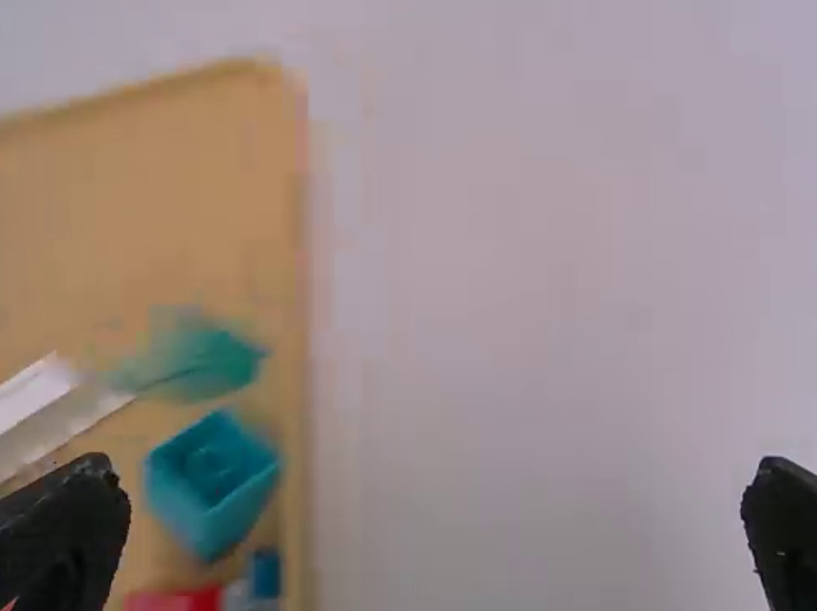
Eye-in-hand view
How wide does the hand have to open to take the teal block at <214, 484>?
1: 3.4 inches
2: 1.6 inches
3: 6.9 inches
2
